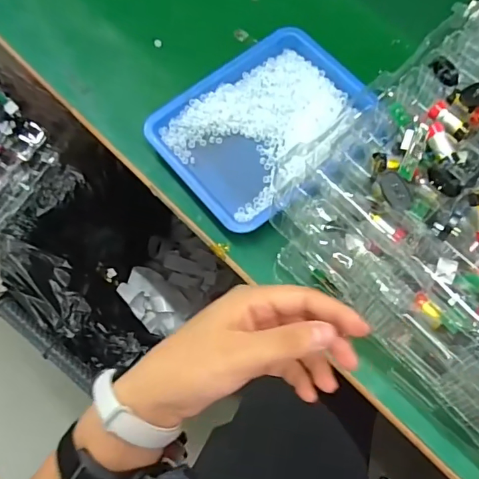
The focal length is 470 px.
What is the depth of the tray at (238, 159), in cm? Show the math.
Edges: (186, 187), (330, 54)
Actual size ≈ 21.2 cm
Apparent size = √((330 − 186)² + (187 − 54)²) = 196 px
Distance = focal length × actual size ÷ apparent size = 470 × 21.2 ÷ 196 = 50.8 cm
